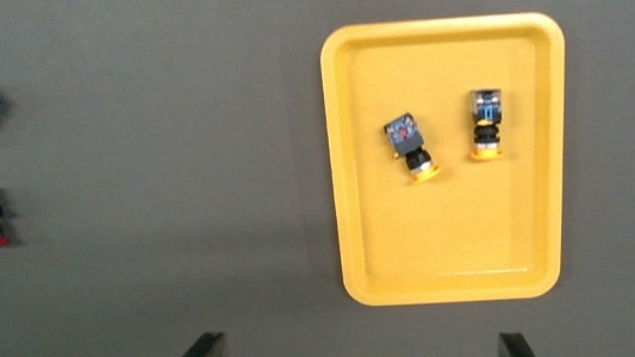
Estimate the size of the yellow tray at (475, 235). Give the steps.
Physical size ≈ 33.5 cm
Edge pixels: (440, 19), (457, 302)
Size in the image = √((457 − 440)² + (302 − 19)²) = 284 px
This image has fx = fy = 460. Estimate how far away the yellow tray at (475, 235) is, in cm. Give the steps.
Depth = focal length × physical size / size in the image = 460 × 33.5 / 284 = 54.3 cm
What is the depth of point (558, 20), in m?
0.511
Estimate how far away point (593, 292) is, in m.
0.590
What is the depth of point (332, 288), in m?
0.602
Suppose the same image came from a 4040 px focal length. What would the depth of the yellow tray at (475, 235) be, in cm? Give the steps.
Depth = focal length × physical size / size in the image = 4040 × 33.5 / 284 = 476.5 cm
